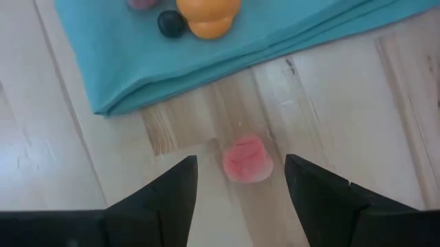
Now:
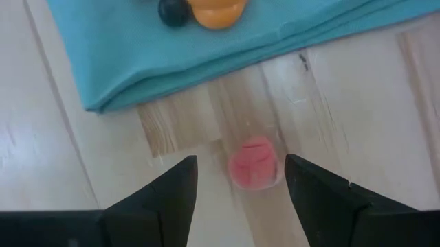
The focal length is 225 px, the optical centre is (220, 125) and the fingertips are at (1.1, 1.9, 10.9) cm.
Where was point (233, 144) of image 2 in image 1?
[227, 142]
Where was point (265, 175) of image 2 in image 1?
[256, 169]
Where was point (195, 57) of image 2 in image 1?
[191, 65]
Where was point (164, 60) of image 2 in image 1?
[163, 68]
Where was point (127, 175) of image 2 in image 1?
[132, 174]
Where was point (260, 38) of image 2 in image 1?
[249, 46]
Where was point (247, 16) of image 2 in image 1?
[237, 27]
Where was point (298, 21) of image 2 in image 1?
[283, 29]
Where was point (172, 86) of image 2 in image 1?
[171, 91]
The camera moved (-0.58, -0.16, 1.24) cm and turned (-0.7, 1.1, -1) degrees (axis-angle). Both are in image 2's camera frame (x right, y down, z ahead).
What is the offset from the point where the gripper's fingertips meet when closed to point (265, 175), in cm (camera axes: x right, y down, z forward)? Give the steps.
Match in image 1: (256, 169)
Lens distortion: small
Corrected for the turn = (256, 169) rotated by (0.7, -1.1, 1) degrees = (251, 167)
Shift in x = 251 - 265 = -14 px
Pixels from centre = 251 - 220 = 31 px
Depth = (focal length * move right - pixels from centre * move ahead) / shift = (225 * (-0.58) - 31 * 1.24) / (-14) = (-130.5 - 38.44) / (-14) = -168.94 / (-14) = 12.1 cm
Right of the camera = (x - centre x) * depth / focal length = (265 - 220) * 12.1 / 225 = 2.4 cm
Down from the camera = (y - centre y) * depth / focal length = (175 - 125) * 12.1 / 225 = 2.7 cm
Offset = (right, down, depth) - fingertips = (2.4, 2.7, 12.1) - (1.1, 1.9, 10.9) = (1.3, 0.8, 1.2) cm
Between the fingers? maybe
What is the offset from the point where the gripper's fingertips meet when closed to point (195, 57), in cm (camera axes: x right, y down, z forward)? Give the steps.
Match in image 1: (191, 65)
Lens distortion: small
Corrected for the turn = (191, 65) rotated by (0.7, -1.1, 1) degrees = (188, 61)
Shift in x = 188 - 195 = -7 px, too small to triangulate
Depth by eye ~ 11.6 cm
Right of the camera = (x - centre x) * depth / focal length = (195 - 220) * 11.6 / 225 = -1.3 cm
Down from the camera = (y - centre y) * depth / focal length = (57 - 125) * 11.6 / 225 = -3.5 cm
Offset = (right, down, depth) - fingertips = (-1.3, -3.5, 11.6) - (1.1, 1.9, 10.9) = (-2.4, -5.4, 0.7) cm
Between the fingers? no
